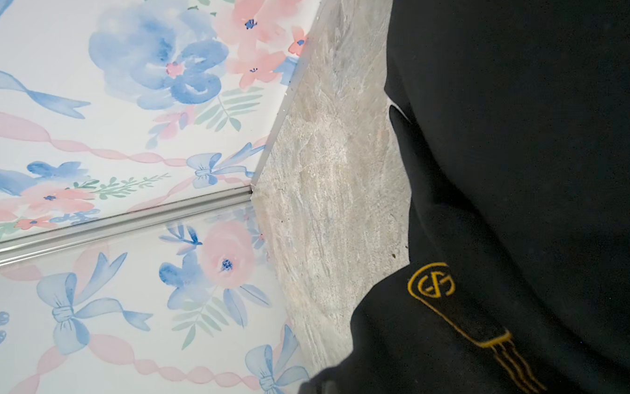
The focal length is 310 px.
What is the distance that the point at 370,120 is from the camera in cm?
28.5

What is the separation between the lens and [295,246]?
526 millimetres

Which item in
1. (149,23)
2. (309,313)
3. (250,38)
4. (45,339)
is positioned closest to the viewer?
(149,23)

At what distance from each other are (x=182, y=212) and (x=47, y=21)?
0.45 meters

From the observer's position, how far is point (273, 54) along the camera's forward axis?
1.256 feet

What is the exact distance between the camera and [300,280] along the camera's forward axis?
52.8cm

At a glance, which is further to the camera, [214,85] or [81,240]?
[81,240]

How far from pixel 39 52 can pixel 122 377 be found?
55.3 centimetres

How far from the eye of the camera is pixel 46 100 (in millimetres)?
344

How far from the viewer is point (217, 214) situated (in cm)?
74.8

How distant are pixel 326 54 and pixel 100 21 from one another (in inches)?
7.99

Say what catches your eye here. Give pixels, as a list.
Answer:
- black pouch [575, 183]

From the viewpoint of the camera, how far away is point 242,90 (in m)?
0.42

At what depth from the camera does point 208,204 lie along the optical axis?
709mm

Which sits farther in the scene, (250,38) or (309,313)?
(309,313)

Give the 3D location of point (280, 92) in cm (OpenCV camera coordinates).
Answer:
(-4.8, -13.3, 45.1)

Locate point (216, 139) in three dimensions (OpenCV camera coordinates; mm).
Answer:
(-156, -83, 513)

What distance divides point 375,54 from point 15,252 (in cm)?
71.6
